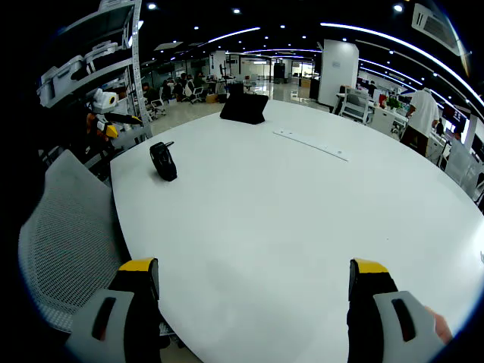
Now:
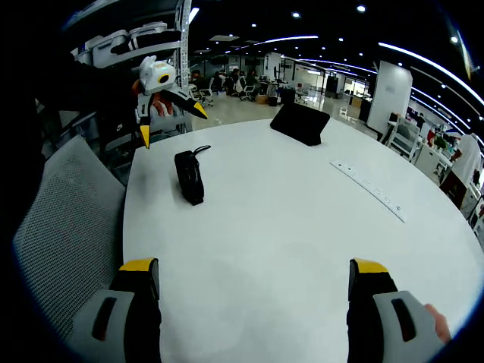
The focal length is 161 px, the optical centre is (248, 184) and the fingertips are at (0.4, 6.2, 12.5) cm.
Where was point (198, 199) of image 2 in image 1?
[173, 175]
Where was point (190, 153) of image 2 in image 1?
[161, 143]
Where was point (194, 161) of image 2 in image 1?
[165, 148]
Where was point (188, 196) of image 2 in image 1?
[164, 174]
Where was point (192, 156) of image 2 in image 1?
[163, 144]
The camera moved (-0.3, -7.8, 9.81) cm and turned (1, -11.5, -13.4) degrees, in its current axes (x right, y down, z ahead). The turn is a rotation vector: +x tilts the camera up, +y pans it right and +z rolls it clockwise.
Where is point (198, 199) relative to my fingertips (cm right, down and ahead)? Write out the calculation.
Same point in image 1: (173, 175)
Lens distortion: too large to triangulate
Depth ≈ 30.7 cm
Right of the camera ≈ -10.0 cm
Down from the camera ≈ 3.0 cm
Offset = (right, down, depth) - fingertips = (-10.0, 3.0, 30.7) - (0.4, 6.2, 12.5) = (-10.4, -3.2, 18.2) cm
If I closed now, would that point be between the fingertips? no
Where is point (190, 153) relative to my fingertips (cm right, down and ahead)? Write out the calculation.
Same point in image 1: (161, 143)
Lens distortion: too large to triangulate
Depth ≈ 30.3 cm
Right of the camera ≈ -11.8 cm
Down from the camera ≈ -6.2 cm
Offset = (right, down, depth) - fingertips = (-11.8, -6.2, 30.3) - (0.4, 6.2, 12.5) = (-12.2, -12.4, 17.8) cm
If I closed now, would that point be between the fingertips? no
